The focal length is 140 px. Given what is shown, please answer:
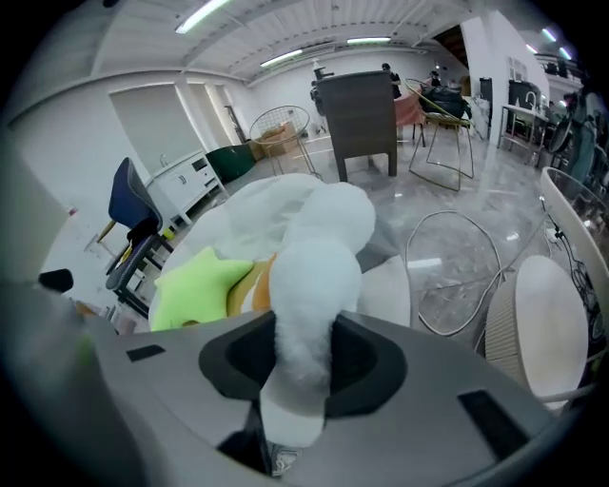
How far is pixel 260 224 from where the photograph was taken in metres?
0.558

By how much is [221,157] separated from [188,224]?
1.401m

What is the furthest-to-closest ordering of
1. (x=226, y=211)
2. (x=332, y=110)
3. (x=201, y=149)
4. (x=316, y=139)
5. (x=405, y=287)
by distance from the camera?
(x=316, y=139), (x=201, y=149), (x=332, y=110), (x=226, y=211), (x=405, y=287)

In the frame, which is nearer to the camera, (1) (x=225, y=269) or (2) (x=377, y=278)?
(2) (x=377, y=278)

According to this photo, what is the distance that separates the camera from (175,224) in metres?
1.707

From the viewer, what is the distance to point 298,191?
49.0 centimetres

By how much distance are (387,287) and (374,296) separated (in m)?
0.032

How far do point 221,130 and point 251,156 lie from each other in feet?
3.917

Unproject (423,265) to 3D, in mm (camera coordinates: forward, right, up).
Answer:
(467, 473, -108)

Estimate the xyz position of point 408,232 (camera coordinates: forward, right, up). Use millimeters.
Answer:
(597, 498, 29)

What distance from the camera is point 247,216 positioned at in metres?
0.577

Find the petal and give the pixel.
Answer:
(304, 313)

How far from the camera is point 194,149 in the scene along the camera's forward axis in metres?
2.185

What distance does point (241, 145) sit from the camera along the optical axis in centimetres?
252.5

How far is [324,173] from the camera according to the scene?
55.16 inches

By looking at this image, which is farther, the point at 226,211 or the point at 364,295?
the point at 226,211

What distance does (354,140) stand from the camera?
0.858 meters

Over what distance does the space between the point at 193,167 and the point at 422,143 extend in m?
3.275
